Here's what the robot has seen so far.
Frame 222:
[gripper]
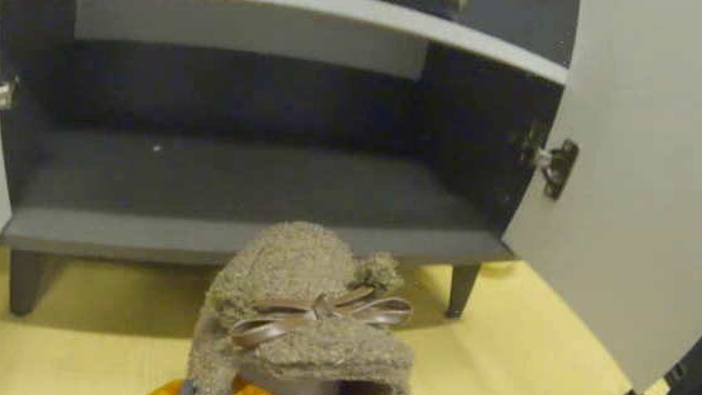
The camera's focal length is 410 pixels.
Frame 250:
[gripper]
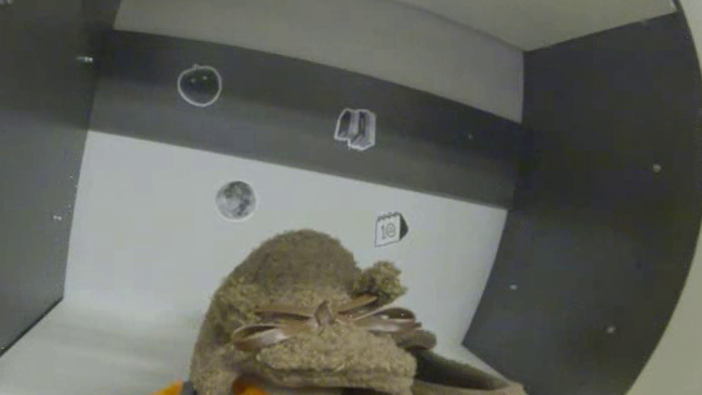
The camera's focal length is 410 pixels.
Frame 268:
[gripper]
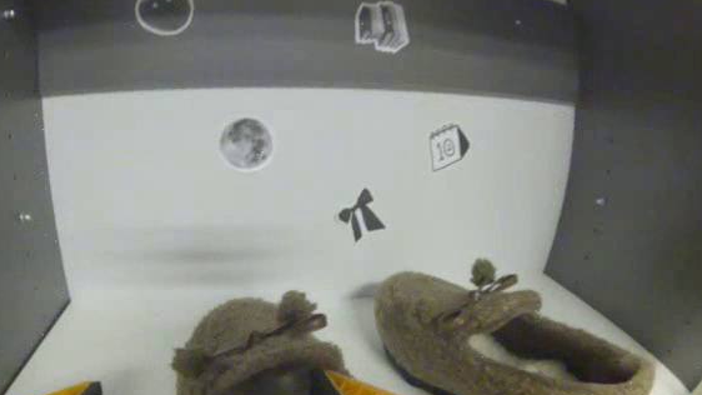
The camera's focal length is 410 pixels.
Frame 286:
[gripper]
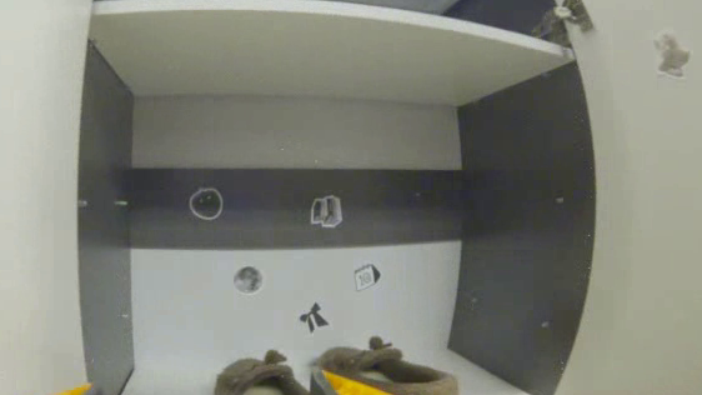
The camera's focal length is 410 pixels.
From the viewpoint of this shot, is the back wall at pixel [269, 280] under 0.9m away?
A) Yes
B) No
A)
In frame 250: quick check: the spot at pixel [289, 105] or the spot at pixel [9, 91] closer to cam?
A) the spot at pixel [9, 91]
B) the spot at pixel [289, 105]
A)
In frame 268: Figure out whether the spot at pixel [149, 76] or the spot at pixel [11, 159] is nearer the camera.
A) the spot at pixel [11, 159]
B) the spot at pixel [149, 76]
A)
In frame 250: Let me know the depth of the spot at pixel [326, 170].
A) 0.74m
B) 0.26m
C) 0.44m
C)
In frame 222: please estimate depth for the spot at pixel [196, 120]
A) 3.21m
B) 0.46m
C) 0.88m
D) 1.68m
B)
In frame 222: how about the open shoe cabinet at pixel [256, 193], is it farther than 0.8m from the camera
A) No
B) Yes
A)
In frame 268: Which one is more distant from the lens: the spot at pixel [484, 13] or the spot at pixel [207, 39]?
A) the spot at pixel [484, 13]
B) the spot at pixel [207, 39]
A)
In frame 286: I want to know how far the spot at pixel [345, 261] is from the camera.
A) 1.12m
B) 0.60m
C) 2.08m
B)
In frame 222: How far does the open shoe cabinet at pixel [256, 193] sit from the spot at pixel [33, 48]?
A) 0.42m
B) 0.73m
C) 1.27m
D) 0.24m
D)
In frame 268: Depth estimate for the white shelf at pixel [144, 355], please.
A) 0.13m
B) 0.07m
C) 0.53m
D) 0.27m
D)
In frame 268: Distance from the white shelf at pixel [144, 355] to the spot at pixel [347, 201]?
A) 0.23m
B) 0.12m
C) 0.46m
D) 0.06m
A)
